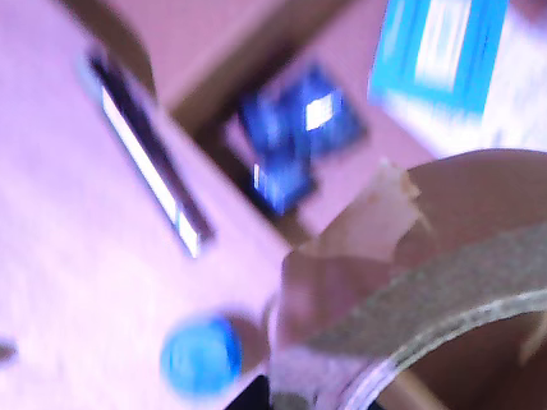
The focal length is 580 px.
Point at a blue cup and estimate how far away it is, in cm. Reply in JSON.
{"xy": [198, 353], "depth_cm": 26.3}
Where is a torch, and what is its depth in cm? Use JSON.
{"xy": [147, 155], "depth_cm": 29.7}
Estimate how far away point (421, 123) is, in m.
0.314
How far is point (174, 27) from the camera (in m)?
0.312
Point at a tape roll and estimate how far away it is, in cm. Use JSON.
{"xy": [477, 309], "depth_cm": 9.3}
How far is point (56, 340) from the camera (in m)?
0.302
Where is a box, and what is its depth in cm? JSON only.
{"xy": [261, 40], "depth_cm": 26.7}
